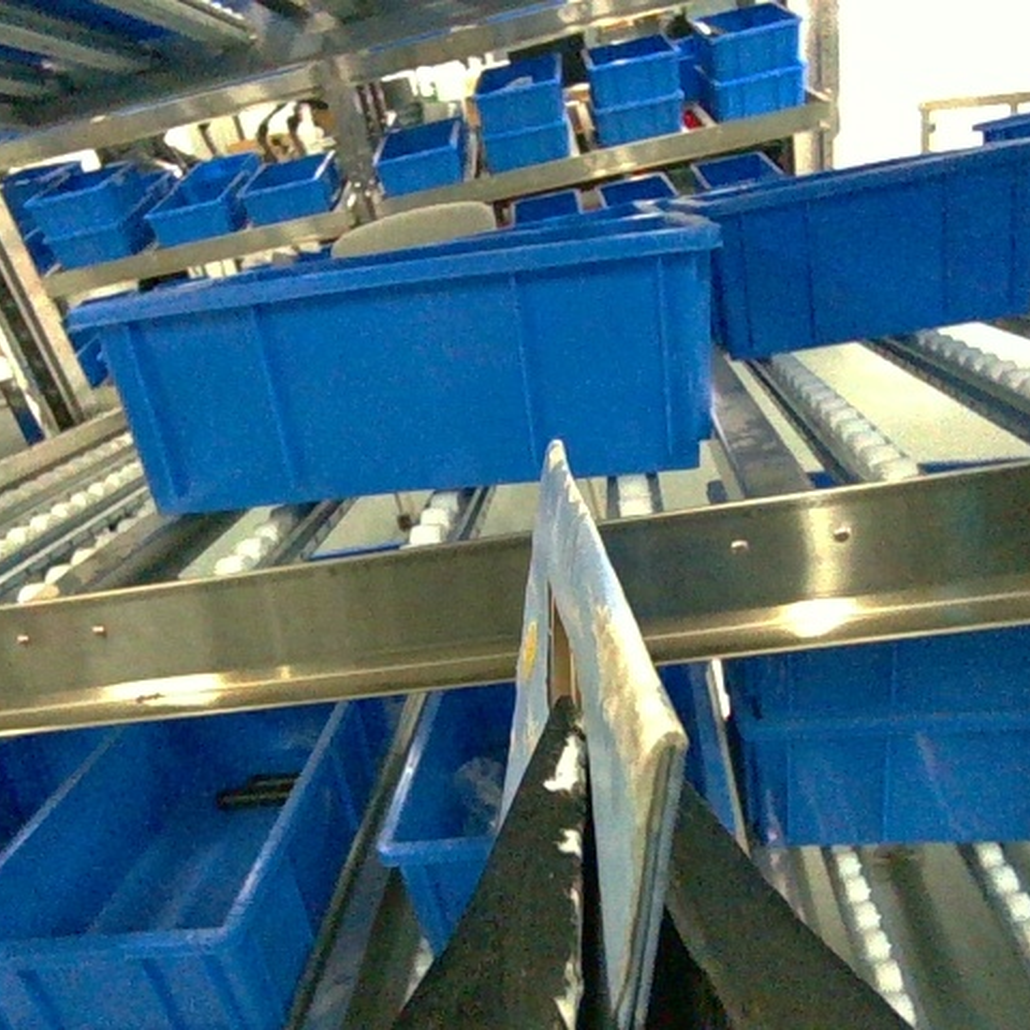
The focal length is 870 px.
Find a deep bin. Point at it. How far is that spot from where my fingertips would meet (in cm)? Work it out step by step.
Where the fingertips would meet: pixel (585, 729), depth ≈ 10.0 cm
Deep bin: pixel (260, 402), depth ≈ 65.9 cm
Forward = object depth − fingertip depth = 65.9 − 10.0 = 55.9 cm
Right of the fingertips ≈ -19.9 cm
Down from the fingertips ≈ -12.4 cm
Distance = √(forward² + right² + down²) = √(55.9² + (-19.9)² + (-12.4)²) = 60.6 cm
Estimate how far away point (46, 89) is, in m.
1.233
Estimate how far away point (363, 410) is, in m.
0.650
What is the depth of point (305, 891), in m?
1.012
